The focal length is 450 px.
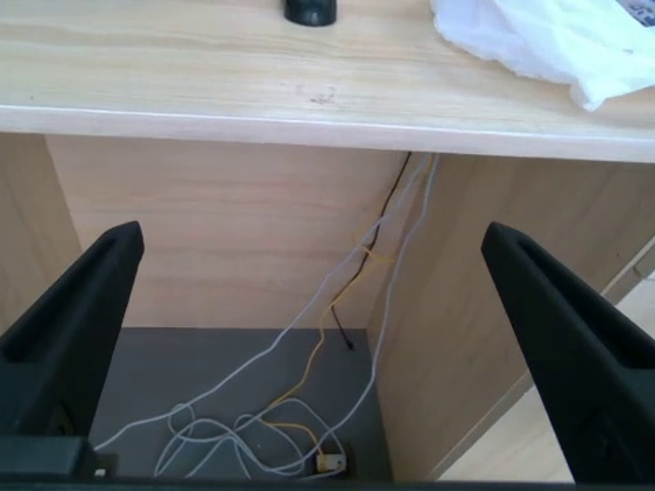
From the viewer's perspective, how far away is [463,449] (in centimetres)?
80.4

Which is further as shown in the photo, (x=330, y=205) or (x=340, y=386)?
(x=340, y=386)

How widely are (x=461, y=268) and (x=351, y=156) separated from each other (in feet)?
0.997

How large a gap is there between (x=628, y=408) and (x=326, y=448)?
1129 mm

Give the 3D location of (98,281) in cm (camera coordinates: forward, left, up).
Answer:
(9.9, 5.2, -0.8)

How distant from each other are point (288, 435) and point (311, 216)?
54.0 centimetres

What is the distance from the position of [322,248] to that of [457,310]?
379 mm

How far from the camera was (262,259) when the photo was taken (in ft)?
3.621

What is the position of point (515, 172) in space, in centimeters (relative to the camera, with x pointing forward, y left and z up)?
(68.2, -26.3, 10.3)

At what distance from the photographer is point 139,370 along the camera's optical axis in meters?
1.156

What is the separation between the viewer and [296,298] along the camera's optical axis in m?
1.221

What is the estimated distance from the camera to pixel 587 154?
0.325 metres

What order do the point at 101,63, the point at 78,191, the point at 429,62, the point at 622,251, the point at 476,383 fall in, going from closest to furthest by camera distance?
the point at 101,63
the point at 429,62
the point at 622,251
the point at 476,383
the point at 78,191

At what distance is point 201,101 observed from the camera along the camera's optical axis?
0.282 meters

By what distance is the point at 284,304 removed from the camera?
123.6cm

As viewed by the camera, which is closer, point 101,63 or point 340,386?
point 101,63

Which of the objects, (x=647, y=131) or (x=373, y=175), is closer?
(x=647, y=131)

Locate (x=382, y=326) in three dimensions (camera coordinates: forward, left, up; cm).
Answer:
(119.7, -13.9, -20.9)

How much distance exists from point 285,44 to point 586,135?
235mm

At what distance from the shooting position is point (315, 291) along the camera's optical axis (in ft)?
3.971

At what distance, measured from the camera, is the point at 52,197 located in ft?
2.823

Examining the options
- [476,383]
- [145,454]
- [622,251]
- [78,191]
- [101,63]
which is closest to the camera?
[101,63]

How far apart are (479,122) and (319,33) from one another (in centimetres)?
18.4
